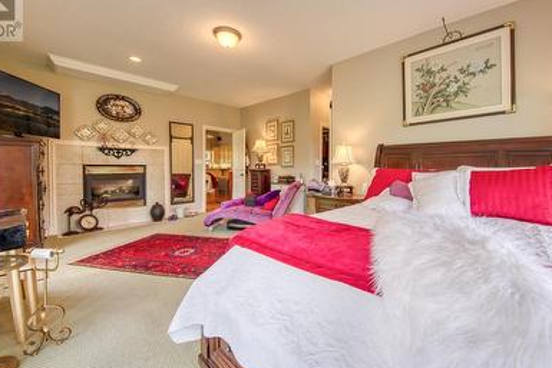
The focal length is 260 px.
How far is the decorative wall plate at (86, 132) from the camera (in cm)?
429.3
